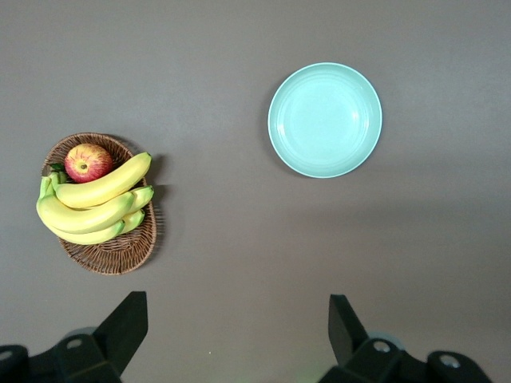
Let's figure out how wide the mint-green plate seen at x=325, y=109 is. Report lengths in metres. To fit around the mint-green plate seen at x=325, y=109, the fingers should spread 0.199 m.
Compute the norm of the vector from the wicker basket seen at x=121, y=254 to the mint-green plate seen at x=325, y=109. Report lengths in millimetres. The straight-line distance between the wicker basket seen at x=121, y=254 and the mint-green plate seen at x=325, y=109 is 486 mm.
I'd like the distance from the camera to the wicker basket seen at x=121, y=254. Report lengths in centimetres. In this image, the depth of the wicker basket seen at x=121, y=254 is roughly 62.2 cm.
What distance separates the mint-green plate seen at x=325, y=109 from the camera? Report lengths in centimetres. The distance between the lens and the mint-green plate seen at x=325, y=109 is 55.5 cm.
